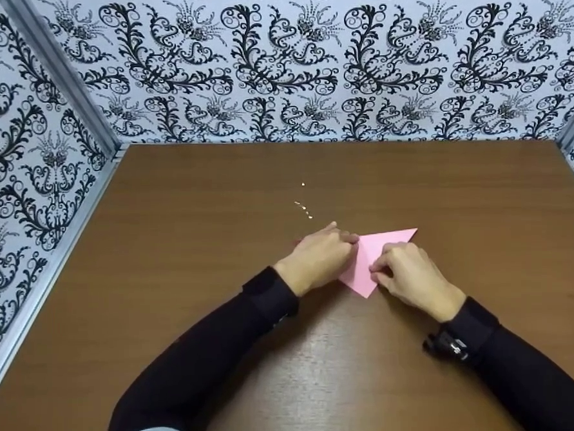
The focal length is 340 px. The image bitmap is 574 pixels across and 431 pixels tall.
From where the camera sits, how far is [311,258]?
0.519m

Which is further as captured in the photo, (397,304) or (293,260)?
(397,304)

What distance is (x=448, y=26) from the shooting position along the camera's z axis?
63.0 centimetres

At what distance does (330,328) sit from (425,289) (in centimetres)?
17.4

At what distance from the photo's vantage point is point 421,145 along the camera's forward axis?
2.790ft

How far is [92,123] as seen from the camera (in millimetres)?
898

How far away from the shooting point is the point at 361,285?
1.977 ft

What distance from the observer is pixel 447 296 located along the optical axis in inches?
18.46

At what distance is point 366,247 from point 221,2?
0.538m

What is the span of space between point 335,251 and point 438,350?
22.0 centimetres

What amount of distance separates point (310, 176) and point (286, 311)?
0.375m

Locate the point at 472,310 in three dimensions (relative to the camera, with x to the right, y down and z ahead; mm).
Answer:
(265, 137, 454)

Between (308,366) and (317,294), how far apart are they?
124 millimetres

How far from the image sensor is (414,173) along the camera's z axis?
0.791 metres

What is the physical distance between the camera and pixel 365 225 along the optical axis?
69.5 cm

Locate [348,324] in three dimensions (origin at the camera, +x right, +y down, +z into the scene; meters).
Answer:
(0.104, 0.185, 0.563)

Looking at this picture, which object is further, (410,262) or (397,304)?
(397,304)

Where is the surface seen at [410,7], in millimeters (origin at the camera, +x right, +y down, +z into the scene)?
(232, -393, 607)

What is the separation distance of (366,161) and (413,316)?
0.413 meters

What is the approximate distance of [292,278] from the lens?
1.647ft
